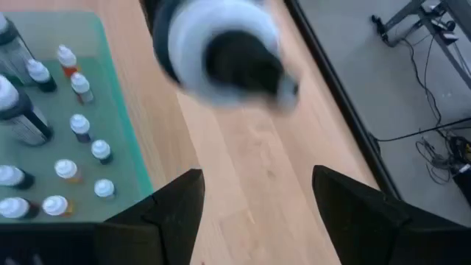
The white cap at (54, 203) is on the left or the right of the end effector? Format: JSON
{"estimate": "left"}
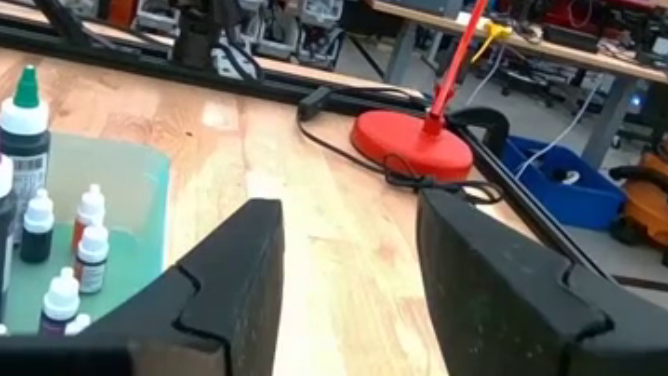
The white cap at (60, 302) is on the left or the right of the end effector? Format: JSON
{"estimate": "left"}
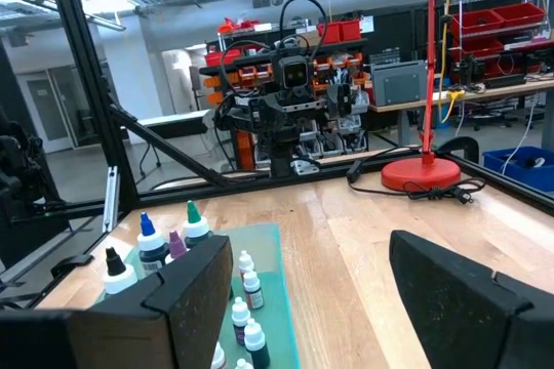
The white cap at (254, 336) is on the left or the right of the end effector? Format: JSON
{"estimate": "left"}
